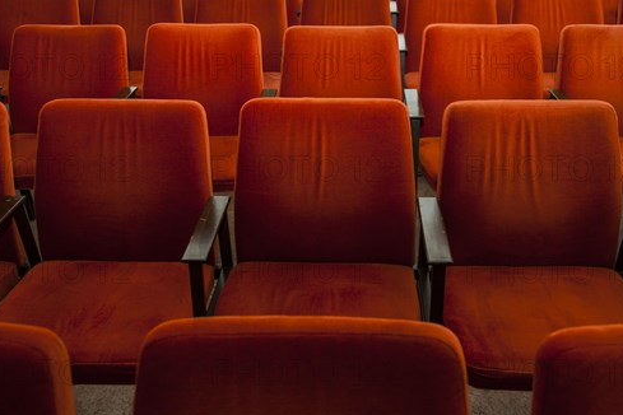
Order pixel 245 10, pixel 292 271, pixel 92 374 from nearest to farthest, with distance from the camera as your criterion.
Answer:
pixel 92 374, pixel 292 271, pixel 245 10

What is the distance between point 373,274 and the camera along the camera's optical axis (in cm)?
166

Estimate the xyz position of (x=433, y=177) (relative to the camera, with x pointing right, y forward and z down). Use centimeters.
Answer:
(42, 219, -10)

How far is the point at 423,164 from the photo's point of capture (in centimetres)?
227

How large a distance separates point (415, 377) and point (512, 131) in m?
1.04

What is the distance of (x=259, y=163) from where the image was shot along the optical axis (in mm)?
1635

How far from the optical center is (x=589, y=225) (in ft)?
5.30

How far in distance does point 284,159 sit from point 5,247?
0.79 meters

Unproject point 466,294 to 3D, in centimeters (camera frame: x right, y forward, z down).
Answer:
(38, 157, 21)

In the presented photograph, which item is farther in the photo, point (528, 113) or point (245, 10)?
point (245, 10)

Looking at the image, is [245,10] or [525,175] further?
[245,10]

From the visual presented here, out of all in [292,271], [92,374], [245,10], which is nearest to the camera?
[92,374]

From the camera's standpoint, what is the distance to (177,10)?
314 centimetres

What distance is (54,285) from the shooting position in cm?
166

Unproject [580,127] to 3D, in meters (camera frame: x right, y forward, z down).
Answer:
(0.67, 1.59, -0.20)

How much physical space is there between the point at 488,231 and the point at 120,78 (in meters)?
1.56

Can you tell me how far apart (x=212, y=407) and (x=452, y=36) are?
6.19 ft

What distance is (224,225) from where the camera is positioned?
167 centimetres

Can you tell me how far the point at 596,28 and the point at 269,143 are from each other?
1.42 meters

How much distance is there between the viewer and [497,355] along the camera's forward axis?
4.46ft

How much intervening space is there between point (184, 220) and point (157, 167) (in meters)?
0.15

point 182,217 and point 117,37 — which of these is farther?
point 117,37

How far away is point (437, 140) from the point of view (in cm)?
240
